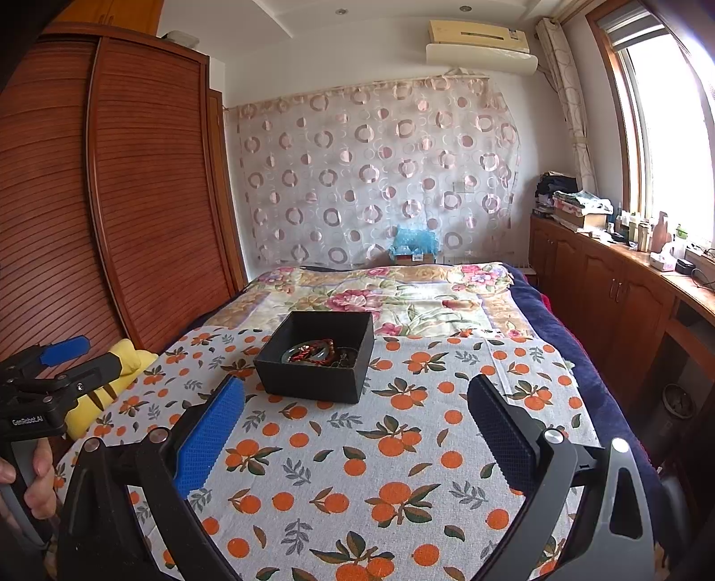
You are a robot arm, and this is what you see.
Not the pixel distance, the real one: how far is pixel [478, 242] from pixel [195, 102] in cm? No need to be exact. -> They're about 211 centimetres apart.
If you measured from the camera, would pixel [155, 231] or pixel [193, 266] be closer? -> It's pixel [155, 231].
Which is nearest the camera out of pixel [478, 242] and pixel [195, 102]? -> The closer one is pixel [195, 102].
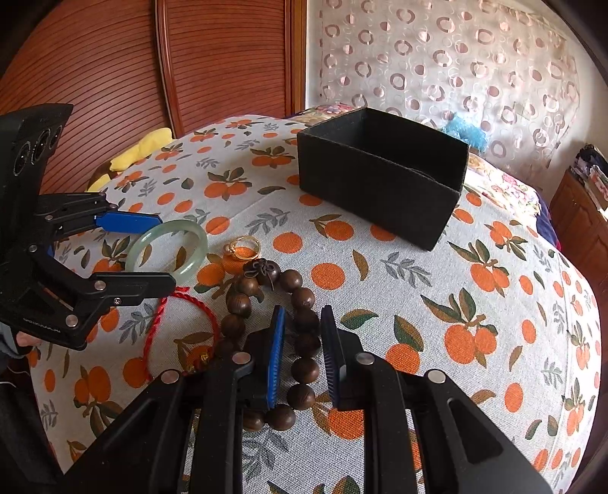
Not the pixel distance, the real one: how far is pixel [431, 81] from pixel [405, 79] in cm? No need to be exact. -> They're about 22 centimetres apart.
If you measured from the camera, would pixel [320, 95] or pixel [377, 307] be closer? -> It's pixel [377, 307].
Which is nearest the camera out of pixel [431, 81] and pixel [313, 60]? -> The closer one is pixel [431, 81].
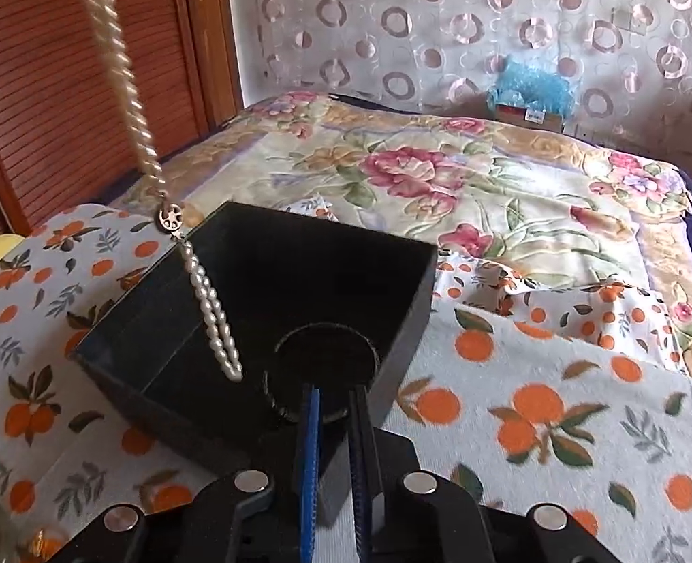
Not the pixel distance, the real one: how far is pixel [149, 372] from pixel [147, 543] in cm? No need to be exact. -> They're about 16 centimetres apart.
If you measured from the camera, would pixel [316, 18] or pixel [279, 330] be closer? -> It's pixel [279, 330].
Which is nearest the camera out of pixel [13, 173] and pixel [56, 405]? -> The closer one is pixel [56, 405].
